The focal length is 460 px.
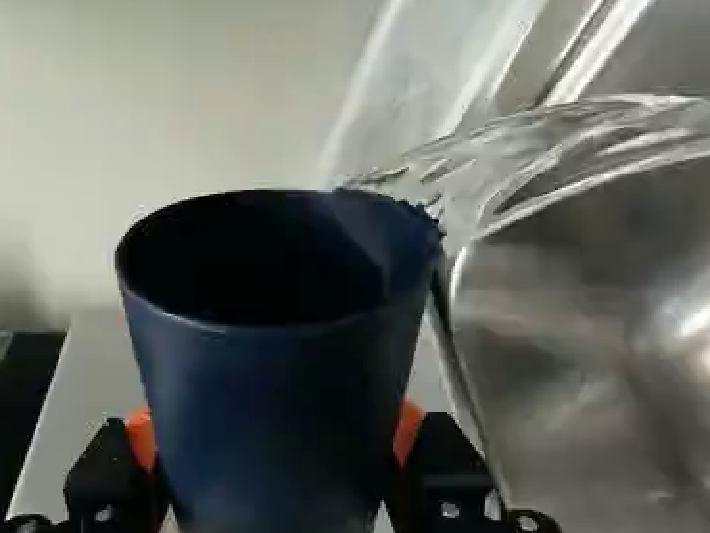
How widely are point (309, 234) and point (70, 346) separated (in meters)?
0.428

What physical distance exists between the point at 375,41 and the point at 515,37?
107mm

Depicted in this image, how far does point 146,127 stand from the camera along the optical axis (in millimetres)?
443

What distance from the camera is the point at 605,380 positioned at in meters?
0.406

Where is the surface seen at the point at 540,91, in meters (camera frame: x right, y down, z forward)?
(0.120, -0.115, 0.347)

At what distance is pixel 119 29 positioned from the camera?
386 mm

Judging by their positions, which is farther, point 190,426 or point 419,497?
point 419,497

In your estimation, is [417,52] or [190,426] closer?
[190,426]

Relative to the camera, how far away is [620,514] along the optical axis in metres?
0.327

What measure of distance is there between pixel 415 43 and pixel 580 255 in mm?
220

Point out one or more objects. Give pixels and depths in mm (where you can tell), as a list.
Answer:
- dark blue cup (267,449)
- basin (657,510): 333 mm

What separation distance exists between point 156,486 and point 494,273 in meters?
0.329

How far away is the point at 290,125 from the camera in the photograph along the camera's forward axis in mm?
470

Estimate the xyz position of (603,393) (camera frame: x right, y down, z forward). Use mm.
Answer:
(195, 103, 397)

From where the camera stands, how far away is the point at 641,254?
1.351 feet

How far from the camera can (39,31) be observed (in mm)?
372

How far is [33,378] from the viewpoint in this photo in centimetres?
43.9

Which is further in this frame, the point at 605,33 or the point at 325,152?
the point at 325,152
